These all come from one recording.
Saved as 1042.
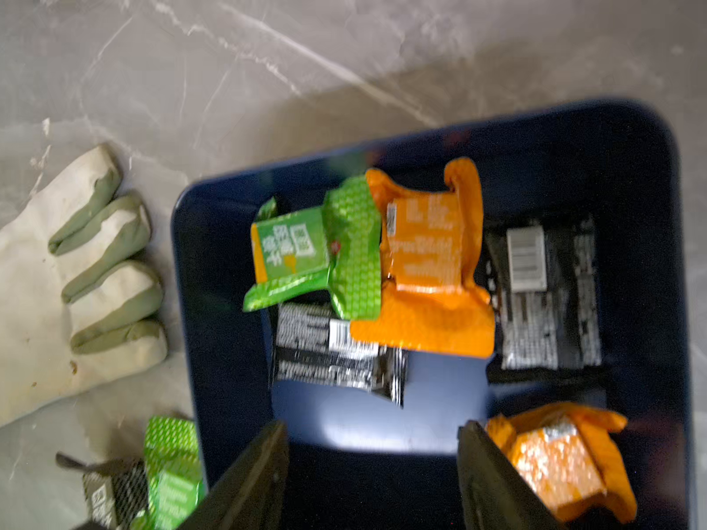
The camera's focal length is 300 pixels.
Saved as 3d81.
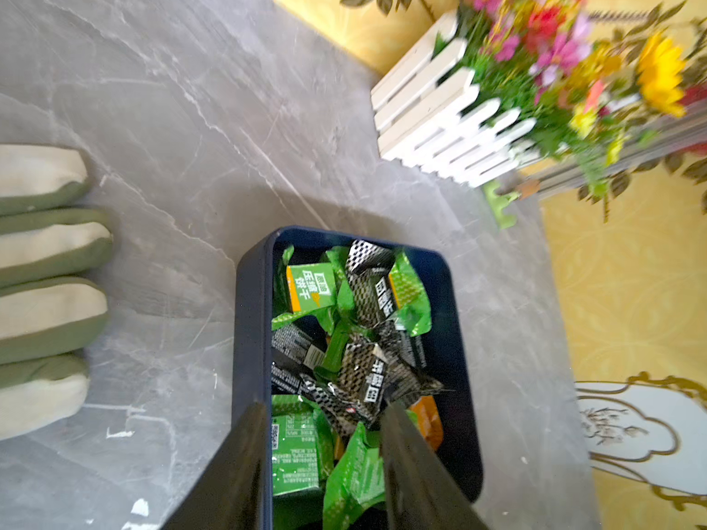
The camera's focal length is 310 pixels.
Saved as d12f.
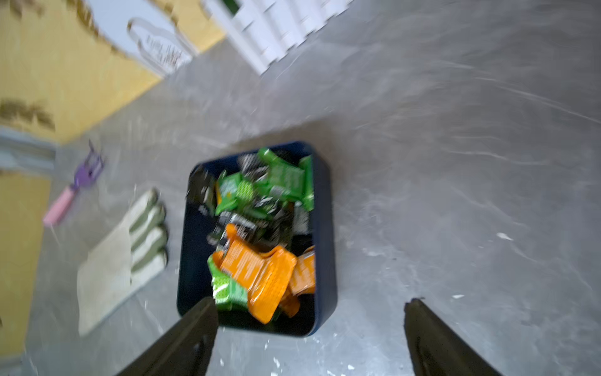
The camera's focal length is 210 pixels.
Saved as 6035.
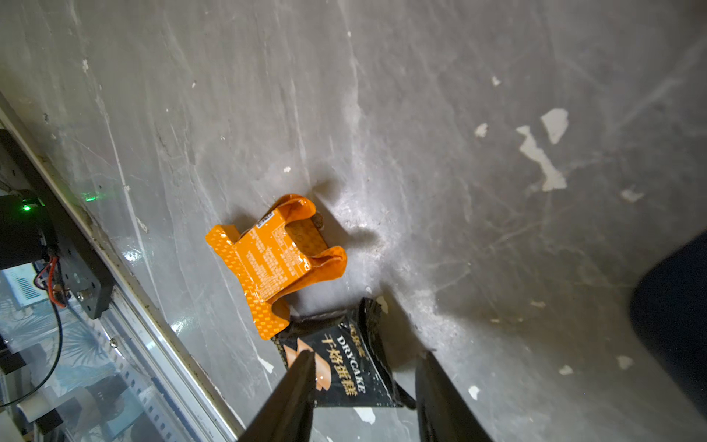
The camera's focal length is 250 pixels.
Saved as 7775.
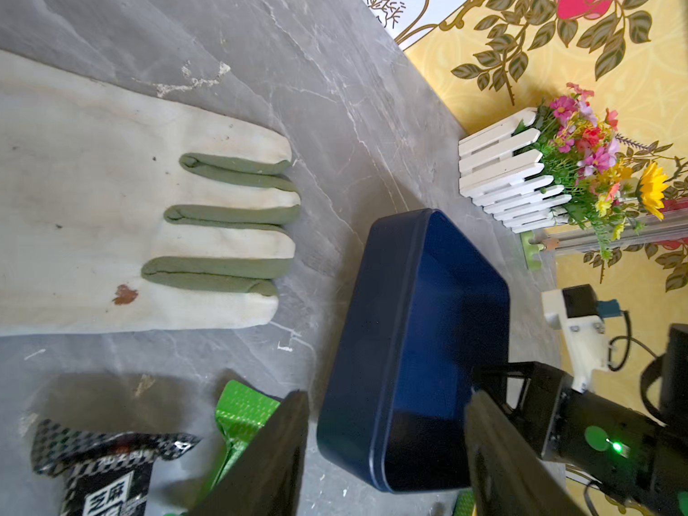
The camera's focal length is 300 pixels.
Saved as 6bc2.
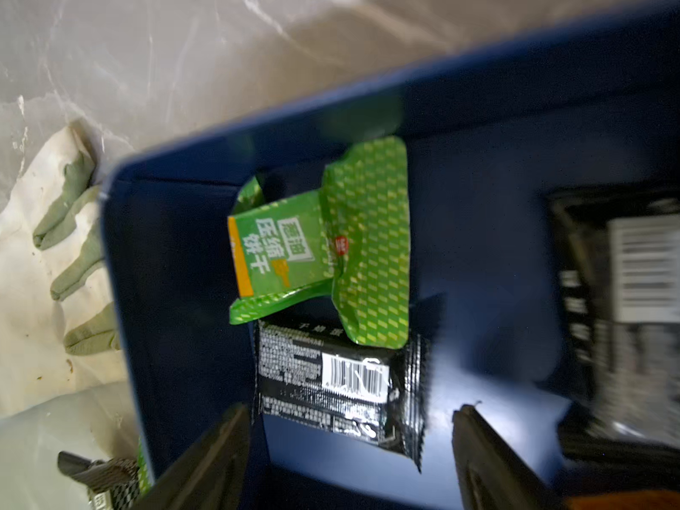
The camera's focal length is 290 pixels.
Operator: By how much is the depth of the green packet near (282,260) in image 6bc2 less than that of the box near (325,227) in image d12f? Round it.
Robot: 13 centimeters
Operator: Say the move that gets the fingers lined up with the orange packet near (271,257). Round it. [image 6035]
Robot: left 4 centimeters; up 2 centimeters
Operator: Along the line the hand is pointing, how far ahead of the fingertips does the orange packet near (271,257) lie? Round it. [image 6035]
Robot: 4 centimeters
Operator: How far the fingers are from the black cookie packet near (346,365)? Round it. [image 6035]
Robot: 3 centimeters
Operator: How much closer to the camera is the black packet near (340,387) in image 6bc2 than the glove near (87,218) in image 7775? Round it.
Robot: 4 centimeters
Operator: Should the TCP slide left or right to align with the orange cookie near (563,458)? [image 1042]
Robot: right
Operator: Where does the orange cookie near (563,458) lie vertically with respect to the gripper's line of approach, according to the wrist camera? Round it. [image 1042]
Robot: down 4 centimeters
